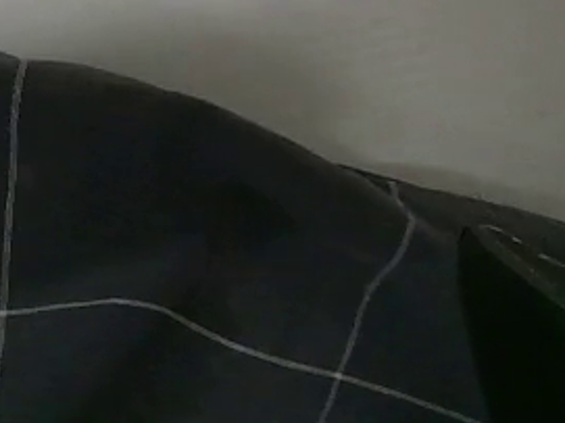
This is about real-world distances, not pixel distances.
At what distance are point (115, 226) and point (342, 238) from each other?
0.051m

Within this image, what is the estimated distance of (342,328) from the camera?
0.636 ft

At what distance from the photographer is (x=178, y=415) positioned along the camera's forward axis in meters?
0.196

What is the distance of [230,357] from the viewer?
7.65 inches

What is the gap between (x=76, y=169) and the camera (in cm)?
17.7

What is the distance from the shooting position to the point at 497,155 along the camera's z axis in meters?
0.193

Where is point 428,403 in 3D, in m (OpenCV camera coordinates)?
(0.034, 0.045, 0.199)

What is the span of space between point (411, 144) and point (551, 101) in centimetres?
3.4

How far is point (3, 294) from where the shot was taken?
18.4cm

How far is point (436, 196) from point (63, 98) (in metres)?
0.087

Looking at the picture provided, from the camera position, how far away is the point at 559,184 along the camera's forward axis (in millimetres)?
196

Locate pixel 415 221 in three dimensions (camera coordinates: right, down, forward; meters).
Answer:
(0.030, 0.002, 0.186)

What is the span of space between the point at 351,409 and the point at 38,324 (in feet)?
0.250

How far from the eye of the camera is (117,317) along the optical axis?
0.187 meters

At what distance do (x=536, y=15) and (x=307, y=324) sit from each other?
8.8cm

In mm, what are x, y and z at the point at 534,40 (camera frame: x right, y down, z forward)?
(58, -39, 187)

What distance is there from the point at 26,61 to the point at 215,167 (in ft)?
0.157

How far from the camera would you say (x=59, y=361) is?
0.618ft
